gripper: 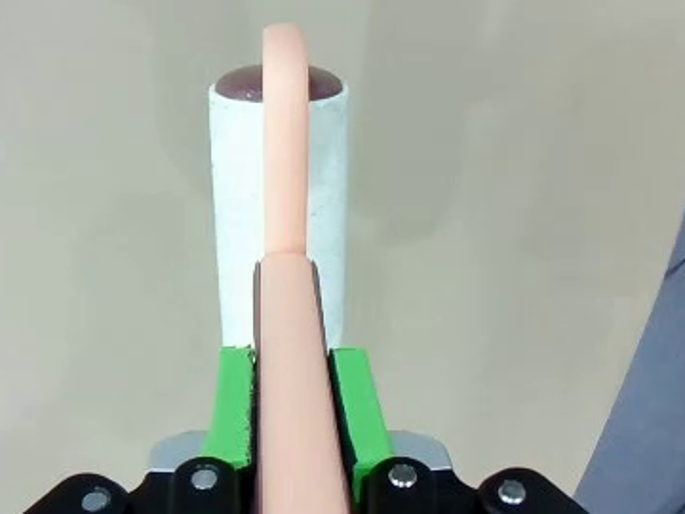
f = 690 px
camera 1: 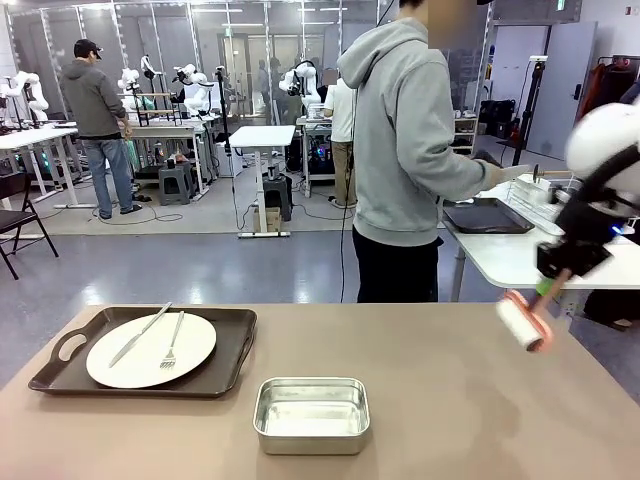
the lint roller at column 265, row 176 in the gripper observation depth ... 18.4cm
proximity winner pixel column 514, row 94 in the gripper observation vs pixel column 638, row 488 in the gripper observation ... pixel column 514, row 94 in the gripper observation
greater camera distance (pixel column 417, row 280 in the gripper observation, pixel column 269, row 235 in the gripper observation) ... pixel column 417, row 280 in the gripper observation
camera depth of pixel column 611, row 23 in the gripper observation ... 32.6cm
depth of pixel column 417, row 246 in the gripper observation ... 36.0cm
